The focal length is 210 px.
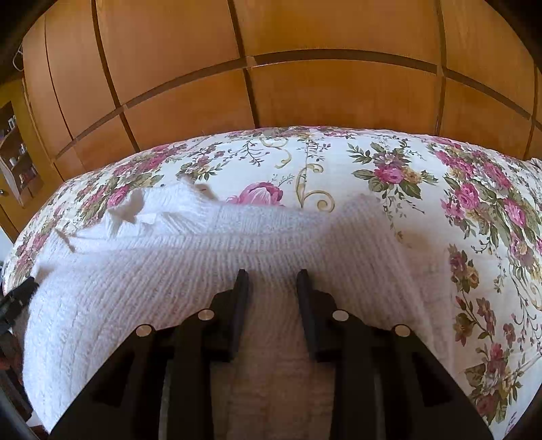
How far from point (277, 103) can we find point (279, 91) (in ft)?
0.10

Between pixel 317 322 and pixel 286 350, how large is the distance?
1.02 inches

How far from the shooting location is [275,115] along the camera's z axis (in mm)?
424

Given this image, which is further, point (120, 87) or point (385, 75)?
point (120, 87)

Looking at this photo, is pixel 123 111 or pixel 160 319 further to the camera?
pixel 123 111

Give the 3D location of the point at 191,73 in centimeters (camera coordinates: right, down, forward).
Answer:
(-19.0, -35.7, 36.1)

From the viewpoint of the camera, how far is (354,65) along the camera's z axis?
303 mm

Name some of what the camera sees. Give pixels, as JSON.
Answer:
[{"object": "garment", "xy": [152, 271]}, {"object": "open shelf", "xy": [17, 159]}]

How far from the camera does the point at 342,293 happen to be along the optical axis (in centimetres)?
11.1

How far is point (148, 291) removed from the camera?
4.67 inches

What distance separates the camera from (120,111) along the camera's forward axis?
0.44 meters

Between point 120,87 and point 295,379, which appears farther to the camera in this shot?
point 120,87

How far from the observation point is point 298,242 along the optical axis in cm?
14.2

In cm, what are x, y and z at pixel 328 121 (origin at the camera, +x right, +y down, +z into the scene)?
(12.2, -23.4, 41.0)

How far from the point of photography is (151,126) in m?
0.48

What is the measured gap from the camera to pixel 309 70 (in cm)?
33.4

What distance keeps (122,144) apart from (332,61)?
0.66 metres

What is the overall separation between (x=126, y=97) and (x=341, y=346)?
70.2 centimetres
